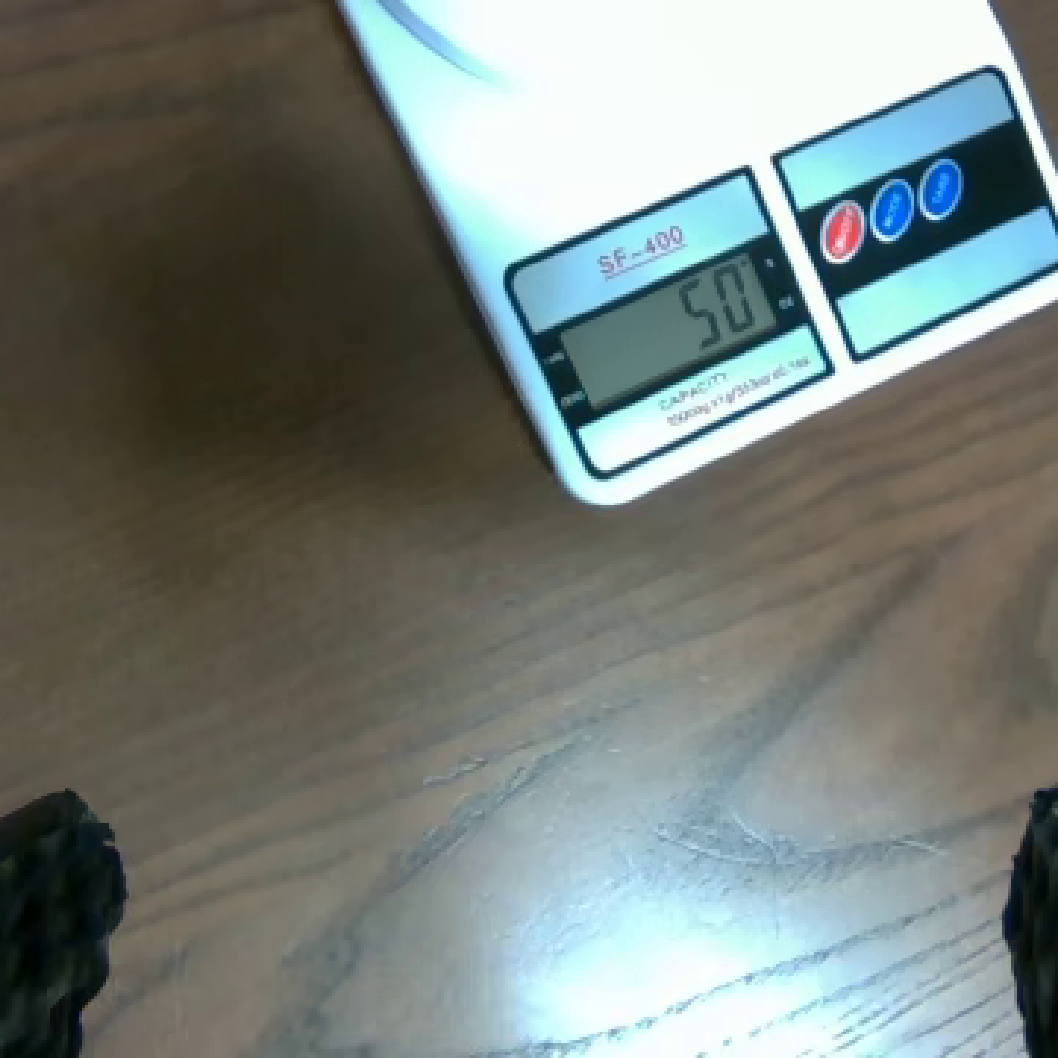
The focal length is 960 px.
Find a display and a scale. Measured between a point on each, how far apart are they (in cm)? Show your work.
Display: pixel (697, 318), depth ≈ 23.1 cm
Scale: pixel (745, 186), depth ≈ 23.2 cm
Difference across the image ≈ 3.4 cm
Depth difference = 23.2 - 23.1 = 0.1 cm
Distance = √(difference across the image² + depth difference²) = √(3.4² + 0.1²) = 3.4 cm
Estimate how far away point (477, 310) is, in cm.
24.4
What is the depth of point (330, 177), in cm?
24.1
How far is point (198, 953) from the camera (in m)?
0.23
